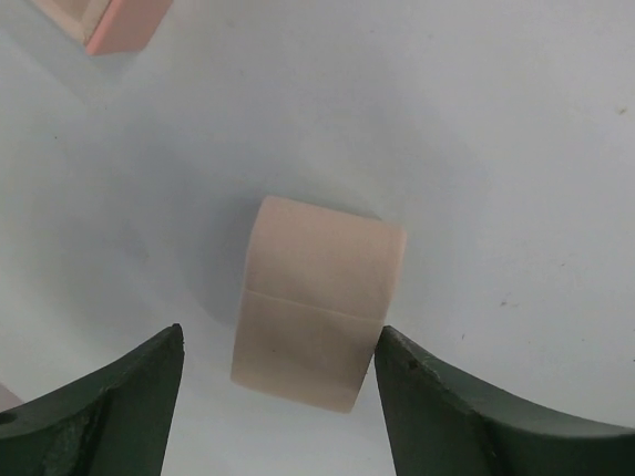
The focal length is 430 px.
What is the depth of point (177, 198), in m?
0.158
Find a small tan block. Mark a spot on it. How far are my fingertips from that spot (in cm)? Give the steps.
Where the fingertips would meet: pixel (278, 320), depth ≈ 14.9 cm
Small tan block: pixel (323, 266), depth ≈ 12.7 cm
Forward = object depth - fingertip depth = 12.7 - 14.9 = -2.2 cm
Right of the fingertips ≈ 1.3 cm
Down from the fingertips ≈ -1.9 cm
Distance = √(forward² + right² + down²) = √((-2.2)² + 1.3² + (-1.9)²) = 3.2 cm
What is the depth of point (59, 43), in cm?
14.0
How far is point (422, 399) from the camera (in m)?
0.102
